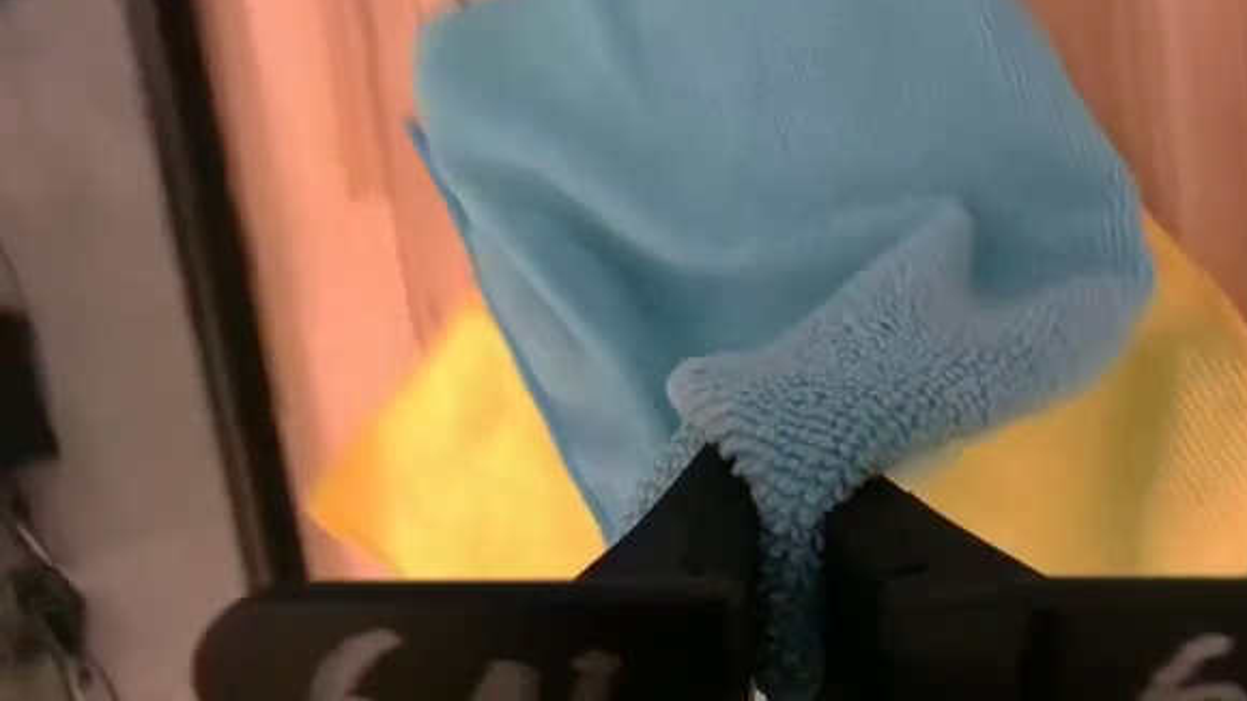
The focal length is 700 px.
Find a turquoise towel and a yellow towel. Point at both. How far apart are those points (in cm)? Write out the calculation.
Turquoise towel: at (785, 183), depth ~ 20.8 cm
Yellow towel: at (1121, 487), depth ~ 18.1 cm
Gap across the image ~ 12.0 cm
Depth gap = 20.8 - 18.1 = 2.7 cm
Total distance = sqrt(gap across the image**2 + depth gap**2) = sqrt(12.0**2 + 2.7**2) = 12.3 cm
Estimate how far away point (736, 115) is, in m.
0.214
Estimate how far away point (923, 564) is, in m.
0.060
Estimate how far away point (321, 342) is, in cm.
30.4
